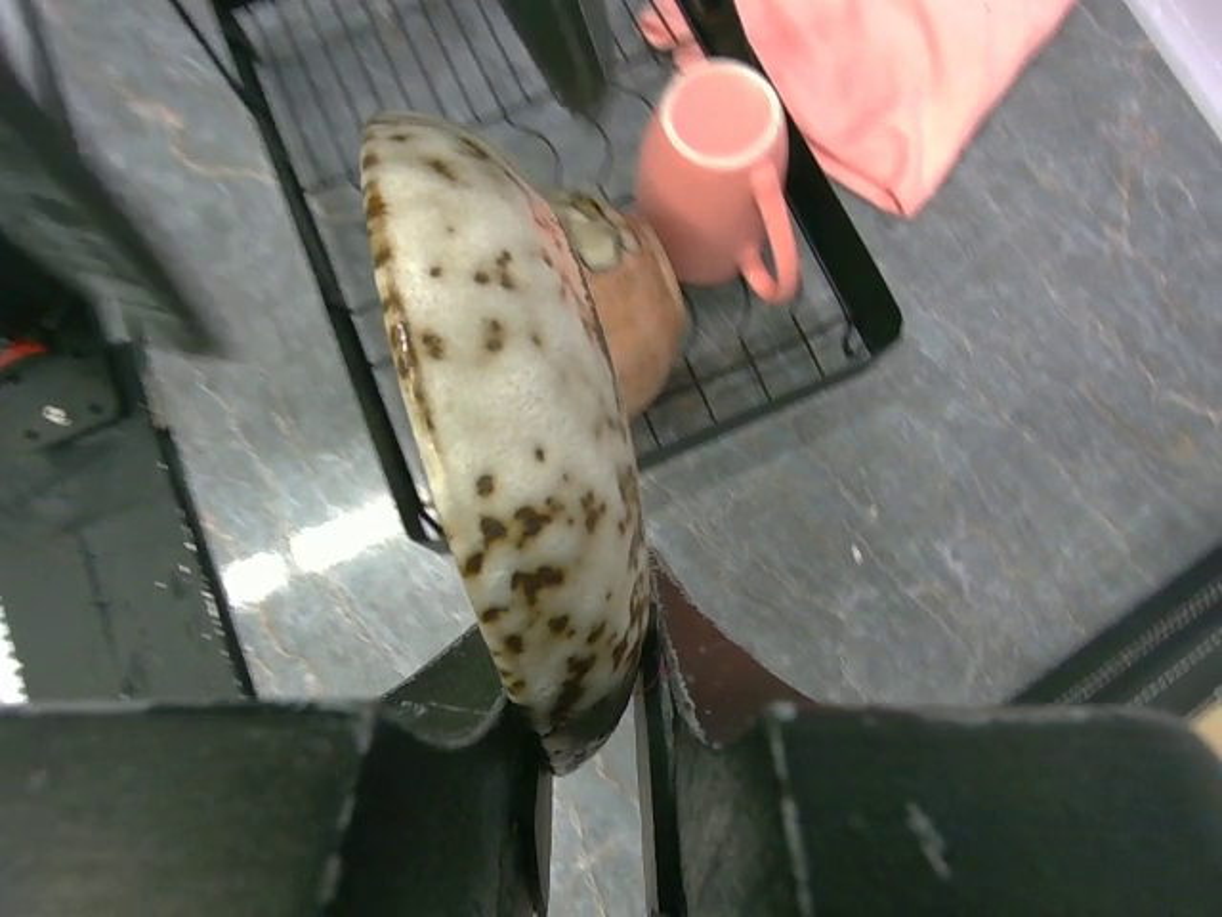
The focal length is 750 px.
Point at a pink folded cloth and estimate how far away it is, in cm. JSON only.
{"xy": [898, 67], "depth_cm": 47.7}
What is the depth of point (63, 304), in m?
0.464
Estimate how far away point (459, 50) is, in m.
0.499
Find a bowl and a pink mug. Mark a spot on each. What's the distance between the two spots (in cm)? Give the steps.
Bowl: at (506, 402), depth ≈ 6.6 cm
Pink mug: at (716, 169), depth ≈ 35.2 cm
Difference in the image plane ≈ 14.6 cm
Depth difference = 35.2 − 6.6 = 28.6 cm
Distance = √(difference in the image plane² + depth difference²) = √(14.6² + 28.6²) = 32.1 cm
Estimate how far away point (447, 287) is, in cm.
6.5
